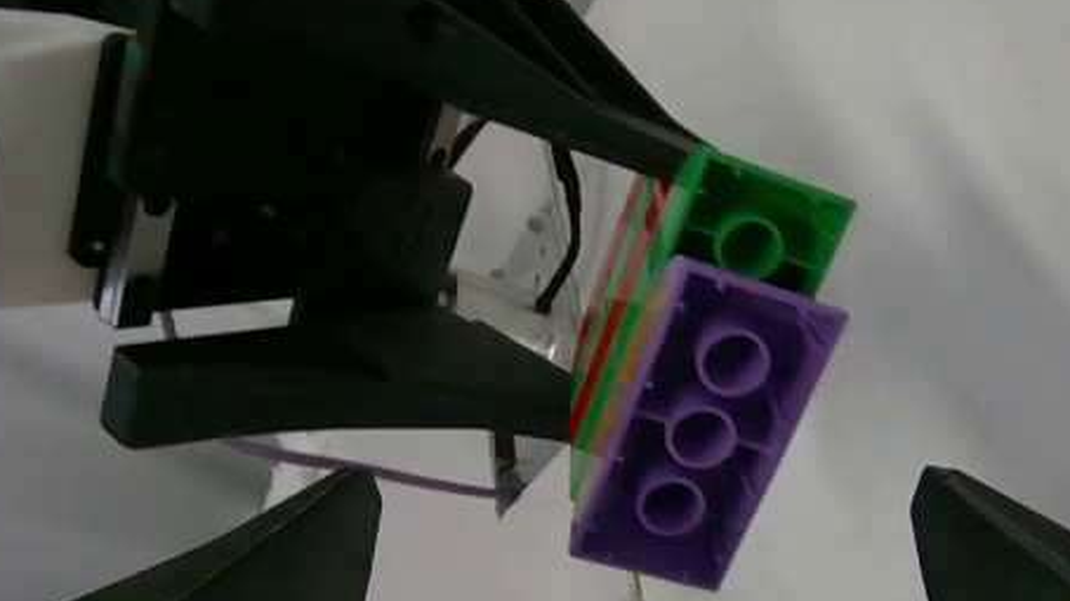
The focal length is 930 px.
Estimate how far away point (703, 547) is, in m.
0.18
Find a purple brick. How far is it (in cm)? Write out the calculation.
Position in the image: (731, 366)
Opposite edges: (622, 400), (779, 460)
Span in pixels = sqrt((779 - 622)**2 + (460 - 400)**2) = 168 px
Actual span ~ 3.1 cm
Depth = focal length * actual span / span in pixels = 930 * 3.1 / 168 = 17.2 cm
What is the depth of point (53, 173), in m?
0.18
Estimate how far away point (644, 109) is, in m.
0.22
